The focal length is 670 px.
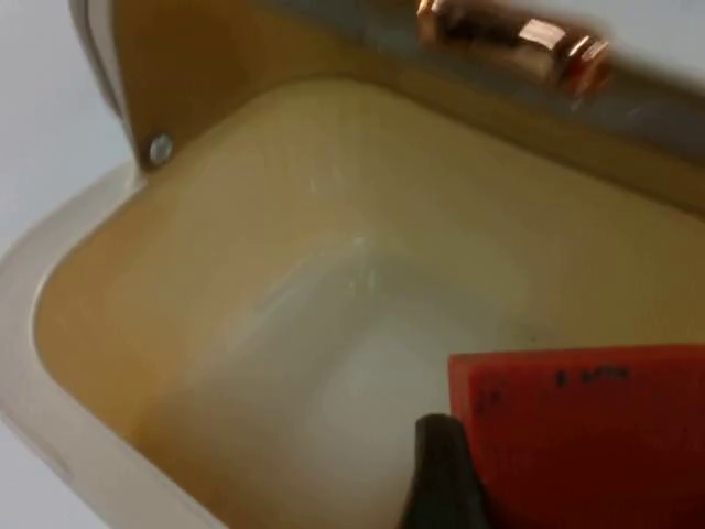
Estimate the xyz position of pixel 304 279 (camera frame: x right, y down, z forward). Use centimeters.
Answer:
(-3.1, -0.3, 44.0)

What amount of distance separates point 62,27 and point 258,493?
1.807 ft

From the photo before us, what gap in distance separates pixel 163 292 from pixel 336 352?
11.1 cm

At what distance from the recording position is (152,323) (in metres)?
0.35

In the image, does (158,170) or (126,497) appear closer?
(126,497)

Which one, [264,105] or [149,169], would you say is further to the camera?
[264,105]

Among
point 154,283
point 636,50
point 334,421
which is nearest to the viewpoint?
point 154,283

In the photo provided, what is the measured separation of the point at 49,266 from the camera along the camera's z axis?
29.0 cm

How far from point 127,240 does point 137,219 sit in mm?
11

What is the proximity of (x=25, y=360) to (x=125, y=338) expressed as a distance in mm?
83

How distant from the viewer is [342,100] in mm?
379

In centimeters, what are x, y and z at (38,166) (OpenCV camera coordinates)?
(-24.5, -9.2, 53.1)

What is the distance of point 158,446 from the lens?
1.213 feet

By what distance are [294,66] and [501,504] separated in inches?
11.45

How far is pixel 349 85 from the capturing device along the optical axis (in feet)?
1.22

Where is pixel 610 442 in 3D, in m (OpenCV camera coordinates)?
(0.040, 0.024, 0.104)

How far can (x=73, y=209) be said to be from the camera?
0.992 ft

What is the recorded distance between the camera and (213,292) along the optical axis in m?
0.39

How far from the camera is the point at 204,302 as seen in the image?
38.5cm

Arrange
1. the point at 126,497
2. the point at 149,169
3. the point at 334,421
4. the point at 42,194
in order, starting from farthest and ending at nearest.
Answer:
the point at 42,194, the point at 334,421, the point at 149,169, the point at 126,497

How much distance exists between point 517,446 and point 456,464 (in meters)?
0.01

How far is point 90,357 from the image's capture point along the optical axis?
320mm
